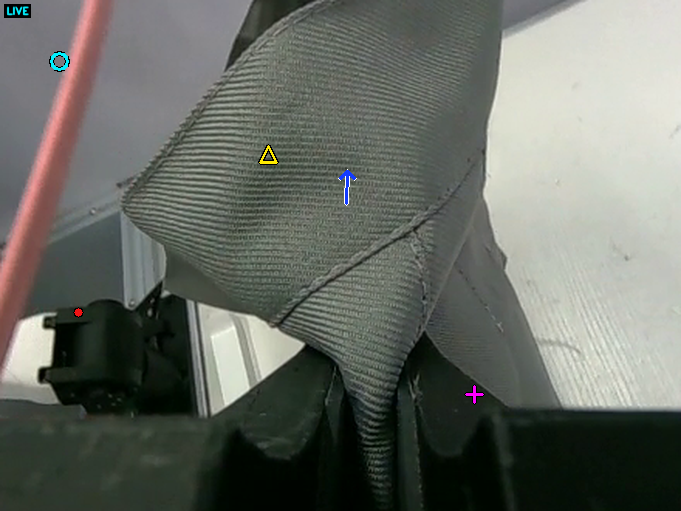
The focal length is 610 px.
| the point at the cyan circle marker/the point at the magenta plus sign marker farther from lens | the point at the cyan circle marker |
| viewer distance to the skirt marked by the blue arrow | 10.6 centimeters |
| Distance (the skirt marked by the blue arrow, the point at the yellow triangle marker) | 1.4 centimeters |
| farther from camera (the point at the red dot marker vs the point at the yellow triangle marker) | the point at the red dot marker |
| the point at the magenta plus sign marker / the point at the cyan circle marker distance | 64.5 centimeters |
